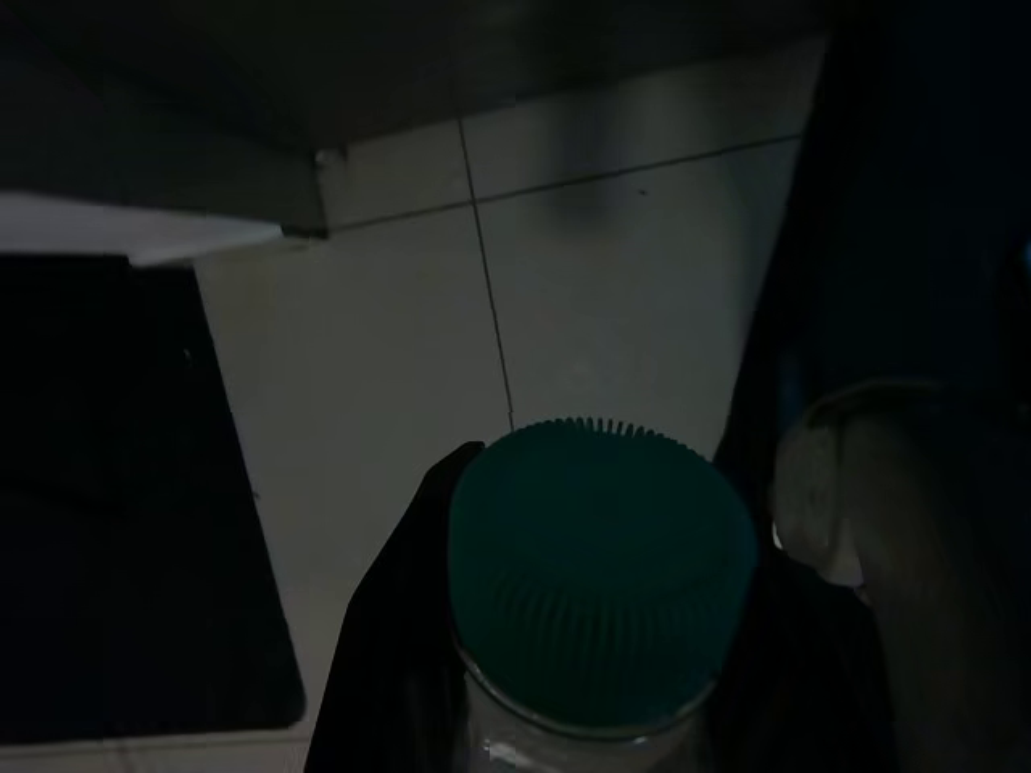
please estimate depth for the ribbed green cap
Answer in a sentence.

That's 6.7 cm.

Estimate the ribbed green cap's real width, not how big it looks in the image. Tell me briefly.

Close to 3.1 cm.

